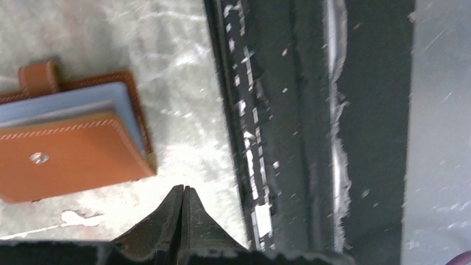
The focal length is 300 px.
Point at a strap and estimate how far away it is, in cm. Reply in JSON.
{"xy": [37, 74], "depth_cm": 17.2}
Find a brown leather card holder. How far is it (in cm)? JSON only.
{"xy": [32, 162], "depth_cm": 15.9}
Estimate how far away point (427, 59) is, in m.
0.19
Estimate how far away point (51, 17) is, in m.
0.17
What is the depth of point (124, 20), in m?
0.18
